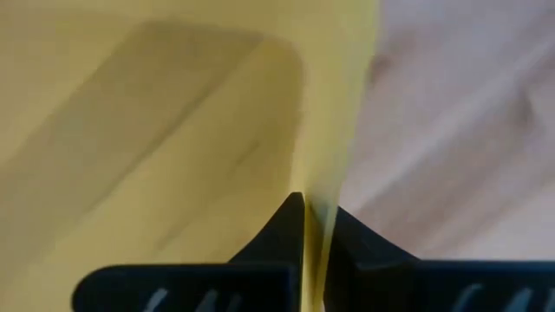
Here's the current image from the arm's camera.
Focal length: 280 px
* **the thin basket wall seen at (x=334, y=113) z-depth:** 13.3cm
* **pixel (x=398, y=81) depth from viewpoint:** 12.7cm
* **depth of pixel (x=192, y=214):** 13.9cm
* **pixel (x=73, y=281) camera depth:** 14.5cm
